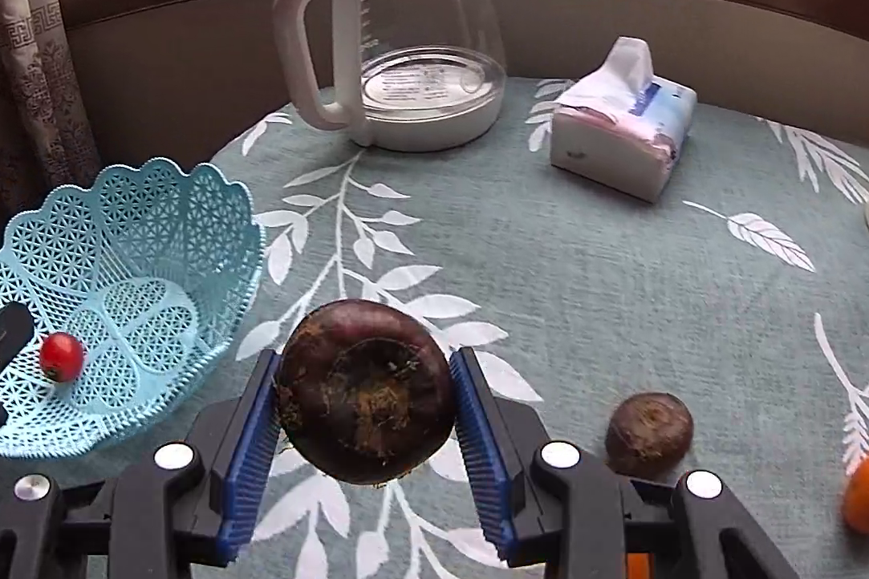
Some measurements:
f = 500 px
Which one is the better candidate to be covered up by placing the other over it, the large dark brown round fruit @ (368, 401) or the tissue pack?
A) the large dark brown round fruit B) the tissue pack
A)
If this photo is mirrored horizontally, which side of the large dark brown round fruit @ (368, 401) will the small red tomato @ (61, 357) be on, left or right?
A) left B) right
B)
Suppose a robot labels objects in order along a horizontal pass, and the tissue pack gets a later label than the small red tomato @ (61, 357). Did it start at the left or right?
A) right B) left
B)
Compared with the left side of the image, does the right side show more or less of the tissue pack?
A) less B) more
B)
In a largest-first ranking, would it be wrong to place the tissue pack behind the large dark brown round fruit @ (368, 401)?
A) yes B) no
A)
